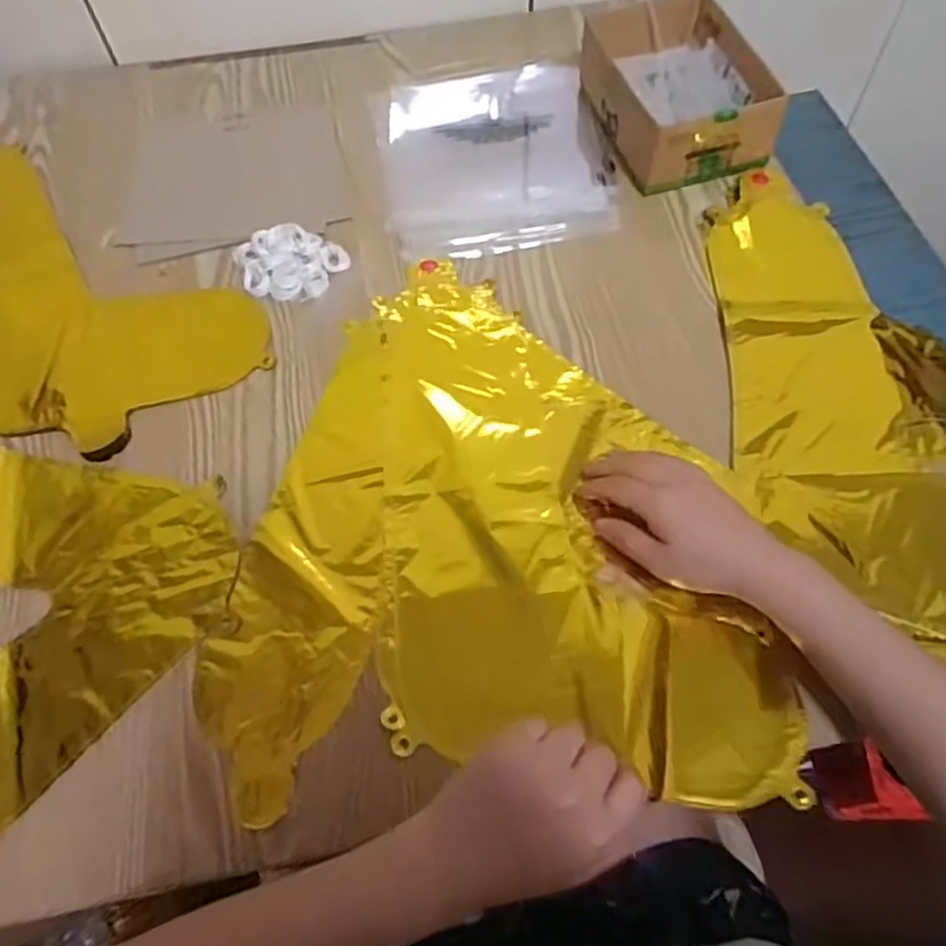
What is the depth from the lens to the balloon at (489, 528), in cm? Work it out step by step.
Opposite edges: (196, 691), (798, 691)
Physical span across the line of sight ≈ 42.8 cm
Span in pixels = 798 − 196 = 602 px
Focal length ≈ 740 px
Distance = focal length × physical span / span in pixels = 740 × 42.8 / 602 = 52.6 cm
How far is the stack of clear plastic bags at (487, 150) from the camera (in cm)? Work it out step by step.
Opposite edges: (387, 198), (611, 158)
Physical span across the line of sight ≈ 21.7 cm
Span in pixels = √((611 − 387)² + (198 − 158)²) = 228 px
Distance = focal length × physical span / span in pixels = 740 × 21.7 / 228 = 70.4 cm
